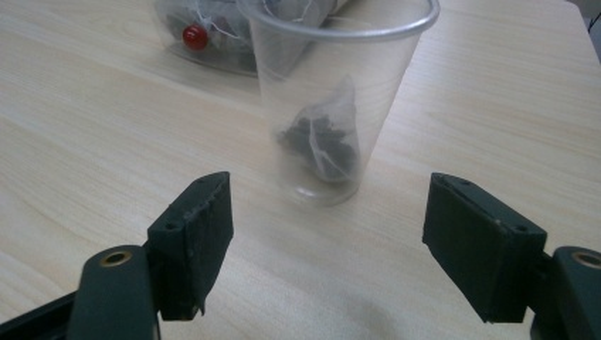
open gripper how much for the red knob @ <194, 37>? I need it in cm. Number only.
1.6
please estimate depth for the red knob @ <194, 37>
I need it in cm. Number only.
21.4
